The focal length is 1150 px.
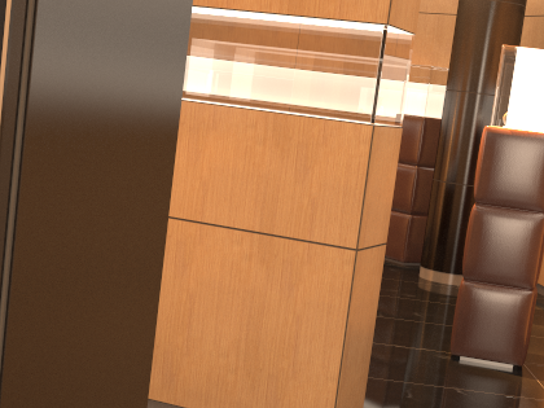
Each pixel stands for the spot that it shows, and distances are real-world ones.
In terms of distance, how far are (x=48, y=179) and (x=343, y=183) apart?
11.1 ft

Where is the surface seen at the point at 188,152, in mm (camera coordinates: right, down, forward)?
(-364, -224, 5013)

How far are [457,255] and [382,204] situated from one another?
5817 millimetres

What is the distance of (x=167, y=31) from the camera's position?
64.8 inches

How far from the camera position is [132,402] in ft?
5.62

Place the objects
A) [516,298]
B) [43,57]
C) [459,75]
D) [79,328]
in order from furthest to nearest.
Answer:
[459,75]
[516,298]
[79,328]
[43,57]

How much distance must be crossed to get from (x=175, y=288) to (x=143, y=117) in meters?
3.49

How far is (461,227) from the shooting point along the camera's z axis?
10.6 m

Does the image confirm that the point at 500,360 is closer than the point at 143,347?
No

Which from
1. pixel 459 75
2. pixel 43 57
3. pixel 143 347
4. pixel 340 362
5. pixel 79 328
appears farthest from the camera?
pixel 459 75

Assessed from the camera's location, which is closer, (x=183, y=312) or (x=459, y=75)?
(x=183, y=312)

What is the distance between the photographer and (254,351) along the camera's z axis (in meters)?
4.93

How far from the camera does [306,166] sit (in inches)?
189

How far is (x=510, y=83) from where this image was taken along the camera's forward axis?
7.14 meters

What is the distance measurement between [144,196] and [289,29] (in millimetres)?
3257

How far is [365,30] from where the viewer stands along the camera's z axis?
4.69 m

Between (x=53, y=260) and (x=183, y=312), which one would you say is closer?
(x=53, y=260)

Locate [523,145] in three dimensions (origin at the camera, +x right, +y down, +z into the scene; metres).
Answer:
(1.55, -0.36, 7.11)

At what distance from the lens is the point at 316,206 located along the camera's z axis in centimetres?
480

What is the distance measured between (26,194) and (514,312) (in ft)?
20.1

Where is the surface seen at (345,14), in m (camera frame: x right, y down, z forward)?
(0.30, -0.77, 4.72)

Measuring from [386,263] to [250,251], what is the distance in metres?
6.77

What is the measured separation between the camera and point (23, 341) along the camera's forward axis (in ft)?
4.66
